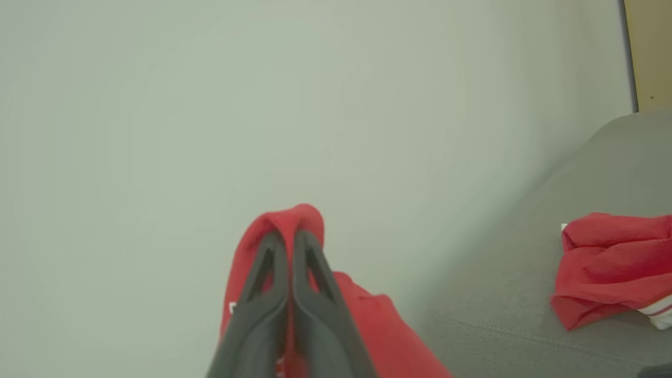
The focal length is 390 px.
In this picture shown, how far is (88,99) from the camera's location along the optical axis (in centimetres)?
40.7

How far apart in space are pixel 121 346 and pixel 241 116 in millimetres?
327

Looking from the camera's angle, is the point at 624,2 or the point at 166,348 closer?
the point at 166,348

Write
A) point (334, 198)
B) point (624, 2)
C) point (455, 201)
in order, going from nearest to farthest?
point (334, 198), point (455, 201), point (624, 2)

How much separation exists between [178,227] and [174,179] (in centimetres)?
6.2

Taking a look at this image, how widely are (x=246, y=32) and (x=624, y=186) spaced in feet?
2.25

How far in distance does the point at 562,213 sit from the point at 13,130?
2.610ft

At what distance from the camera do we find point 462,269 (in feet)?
2.19

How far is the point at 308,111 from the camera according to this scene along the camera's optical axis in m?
0.61

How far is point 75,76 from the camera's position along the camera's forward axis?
0.40 meters

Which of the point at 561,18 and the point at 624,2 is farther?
the point at 624,2

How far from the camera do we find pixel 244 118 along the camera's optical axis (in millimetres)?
536

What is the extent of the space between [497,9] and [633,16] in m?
0.80

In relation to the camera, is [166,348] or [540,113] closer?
[166,348]

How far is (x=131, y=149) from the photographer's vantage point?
1.442ft

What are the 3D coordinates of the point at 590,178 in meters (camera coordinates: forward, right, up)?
(0.805, 0.497, 0.021)

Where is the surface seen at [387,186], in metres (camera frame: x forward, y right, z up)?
(0.722, 0.092, 0.004)

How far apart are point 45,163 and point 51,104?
0.07m

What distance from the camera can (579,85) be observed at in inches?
49.40

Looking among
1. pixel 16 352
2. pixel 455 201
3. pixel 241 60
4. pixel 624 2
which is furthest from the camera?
pixel 624 2

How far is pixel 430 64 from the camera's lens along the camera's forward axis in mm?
795

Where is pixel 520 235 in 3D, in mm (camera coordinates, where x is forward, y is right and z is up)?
(683, 308, -79)

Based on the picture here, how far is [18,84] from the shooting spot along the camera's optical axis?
363 millimetres
